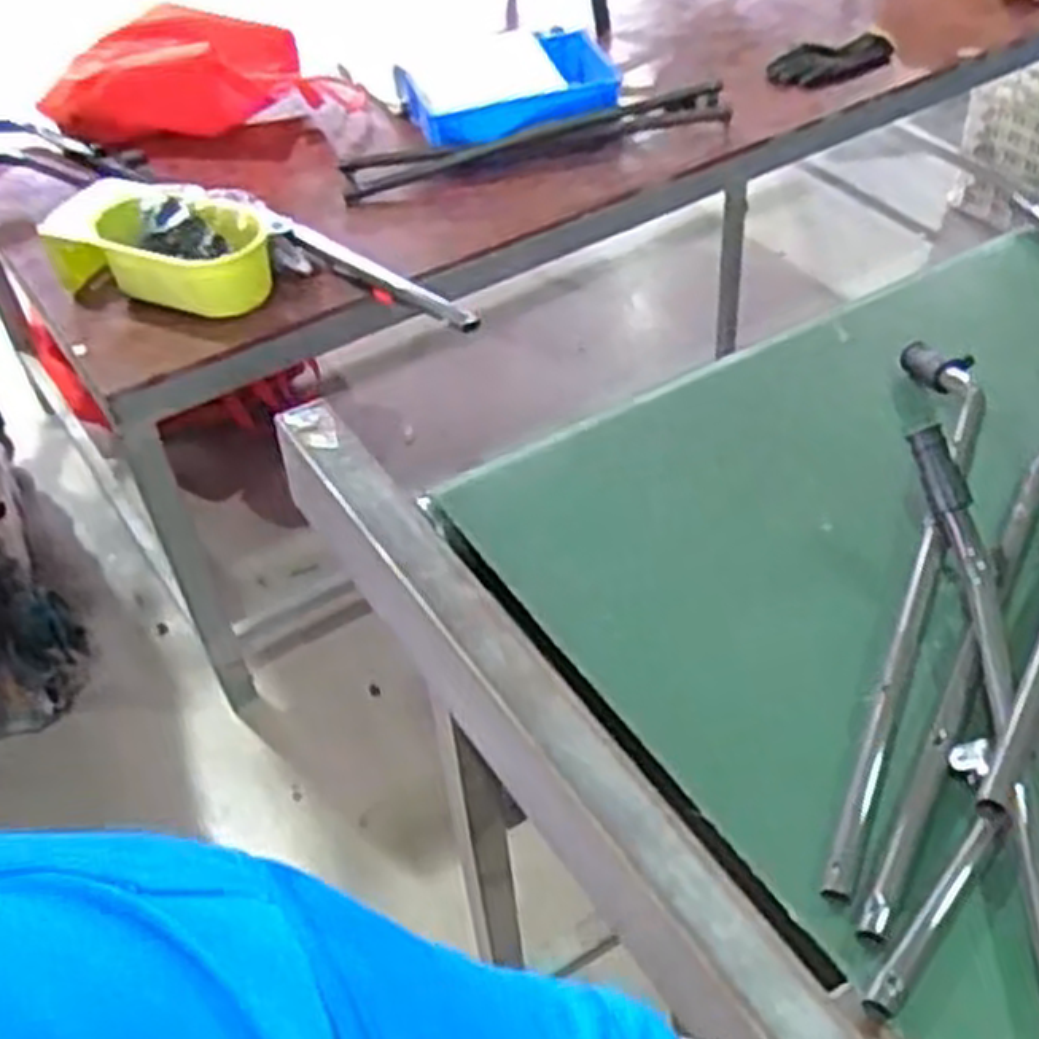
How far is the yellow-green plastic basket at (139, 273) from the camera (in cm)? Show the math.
Edge pixels: (38, 230), (274, 270)
Actual span: about 31.0 cm
Apparent span = sqrt((274 - 38)^2 + (270 - 230)^2) = 239 px
Focal length: about 1170 px
Distance = focal length * actual span / apparent span = 1170 * 31.0 / 239 = 151.8 cm
